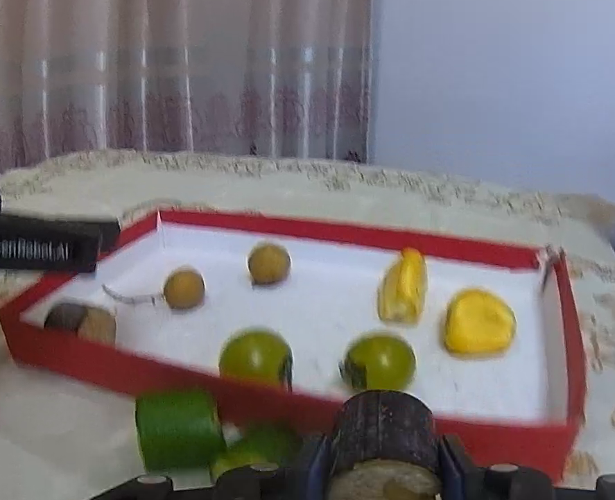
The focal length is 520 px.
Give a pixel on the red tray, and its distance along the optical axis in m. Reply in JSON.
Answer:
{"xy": [566, 358], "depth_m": 0.233}

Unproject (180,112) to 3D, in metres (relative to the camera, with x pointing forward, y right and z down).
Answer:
(1.108, -0.287, -0.309)

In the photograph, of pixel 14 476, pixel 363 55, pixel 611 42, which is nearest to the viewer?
pixel 14 476

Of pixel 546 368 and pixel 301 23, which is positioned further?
pixel 301 23

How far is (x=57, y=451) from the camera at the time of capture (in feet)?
0.681

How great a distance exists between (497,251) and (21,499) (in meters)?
0.320

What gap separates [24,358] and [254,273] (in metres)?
0.160

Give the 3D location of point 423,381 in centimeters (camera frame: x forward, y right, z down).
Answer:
(25.2, 5.9, 6.7)

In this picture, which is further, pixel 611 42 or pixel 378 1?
pixel 378 1

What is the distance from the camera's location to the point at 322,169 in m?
0.663

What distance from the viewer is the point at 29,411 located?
0.761ft

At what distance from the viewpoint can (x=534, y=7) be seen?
998 mm

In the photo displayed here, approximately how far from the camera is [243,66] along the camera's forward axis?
1171 millimetres

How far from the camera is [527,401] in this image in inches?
9.14

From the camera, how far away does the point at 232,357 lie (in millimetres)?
232

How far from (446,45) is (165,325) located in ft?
3.696

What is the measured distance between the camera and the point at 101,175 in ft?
2.240

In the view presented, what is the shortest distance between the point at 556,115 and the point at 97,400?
1.105 metres

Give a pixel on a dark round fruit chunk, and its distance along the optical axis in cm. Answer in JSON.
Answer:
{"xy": [385, 469], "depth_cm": 10.8}
